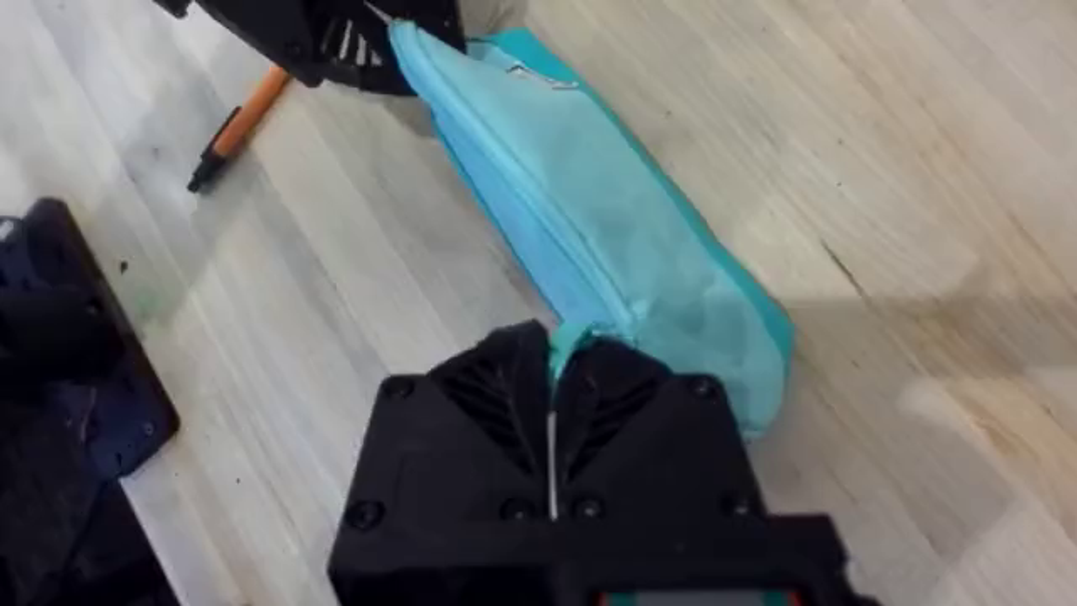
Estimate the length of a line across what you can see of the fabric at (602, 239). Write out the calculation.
Actual size ≈ 21.3 cm
Edge pixels: (429, 35), (763, 429)
Apparent size = √((763 − 429)² + (429 − 35)²) = 517 px
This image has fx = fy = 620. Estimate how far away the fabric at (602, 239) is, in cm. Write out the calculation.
Distance from the camera = focal length × actual size ÷ apparent size = 620 × 21.3 ÷ 517 = 25.5 cm
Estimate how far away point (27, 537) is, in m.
0.439
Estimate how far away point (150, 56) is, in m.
0.421
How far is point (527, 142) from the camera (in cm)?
23.7
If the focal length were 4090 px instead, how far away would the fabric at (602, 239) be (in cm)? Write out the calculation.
Distance from the camera = focal length × actual size ÷ apparent size = 4090 × 21.3 ÷ 517 = 168.5 cm
